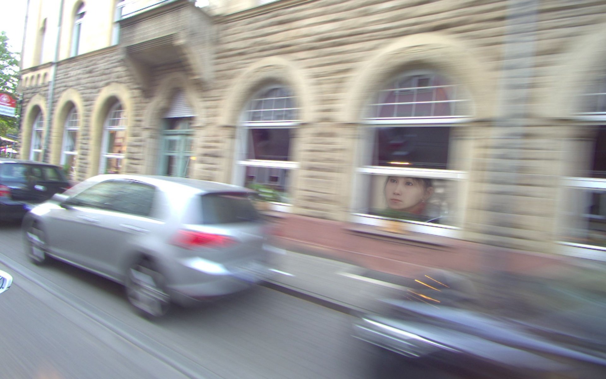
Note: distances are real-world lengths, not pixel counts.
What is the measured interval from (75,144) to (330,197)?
12822 mm

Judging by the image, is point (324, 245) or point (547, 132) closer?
point (547, 132)

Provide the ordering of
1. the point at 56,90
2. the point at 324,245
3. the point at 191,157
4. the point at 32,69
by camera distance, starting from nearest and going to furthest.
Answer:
the point at 324,245 → the point at 191,157 → the point at 56,90 → the point at 32,69

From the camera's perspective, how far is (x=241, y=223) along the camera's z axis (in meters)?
3.53

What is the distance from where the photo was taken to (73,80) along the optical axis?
12.1 meters

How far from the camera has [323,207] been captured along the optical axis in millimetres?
6335

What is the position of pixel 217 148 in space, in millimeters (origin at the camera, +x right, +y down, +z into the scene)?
(-2220, -1222, 7963)

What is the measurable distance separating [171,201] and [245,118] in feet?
16.5

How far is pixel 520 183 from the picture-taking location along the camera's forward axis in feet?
15.4

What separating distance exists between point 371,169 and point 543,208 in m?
2.82

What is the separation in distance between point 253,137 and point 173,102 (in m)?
3.06

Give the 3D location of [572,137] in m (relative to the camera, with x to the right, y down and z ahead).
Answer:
(3.82, -0.83, 4.44)

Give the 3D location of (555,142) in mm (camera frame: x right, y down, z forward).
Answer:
(3642, -774, 4519)

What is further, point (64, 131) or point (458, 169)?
point (64, 131)

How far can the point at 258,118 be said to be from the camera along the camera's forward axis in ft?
25.8

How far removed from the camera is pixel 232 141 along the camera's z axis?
7.82 m

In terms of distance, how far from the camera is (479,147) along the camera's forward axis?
4990 millimetres

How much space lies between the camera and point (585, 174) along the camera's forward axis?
4929mm

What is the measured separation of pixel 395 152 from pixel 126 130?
12.4 meters

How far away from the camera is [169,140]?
9599mm

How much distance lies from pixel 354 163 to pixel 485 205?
2.37 m

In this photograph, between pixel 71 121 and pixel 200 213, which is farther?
pixel 71 121

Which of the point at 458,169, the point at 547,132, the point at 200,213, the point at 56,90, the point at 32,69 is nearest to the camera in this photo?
the point at 200,213
